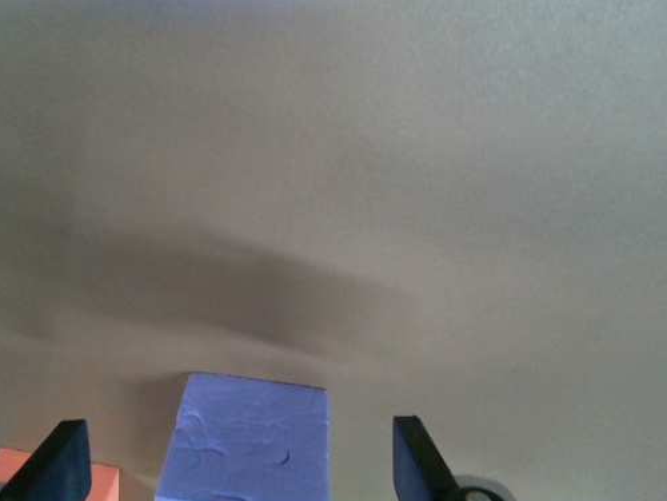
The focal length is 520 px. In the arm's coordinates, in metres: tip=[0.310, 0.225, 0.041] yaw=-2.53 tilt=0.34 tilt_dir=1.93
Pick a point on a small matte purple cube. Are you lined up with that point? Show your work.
Small matte purple cube: pixel (244, 474)
Where the gripper would land: (258, 334)
Error right in the image ≈ -0.001 m
Error up in the image ≈ -0.024 m
Image right, in the arm's axes = (cos(yaw), sin(yaw)) = (cos(-2.53), sin(-2.53)) = (-0.819, -0.574)
Image up, in the arm's axes = (-sin(yaw), cos(yaw)) = (0.574, -0.819)
Move = error right × image right + error up × image up = -0.001 × (-0.819, -0.574) + (-0.024) × (0.574, -0.819) = (-0.013, 0.020) m
Goal = tip + move = (0.310, 0.225) + (-0.013, 0.020) = (0.297, 0.245) m
Length of the move = √((-0.013)² + 0.020²) = 0.024 m
Lined up (within 0.02 m)? 0.024 ≥ 0.02, so no
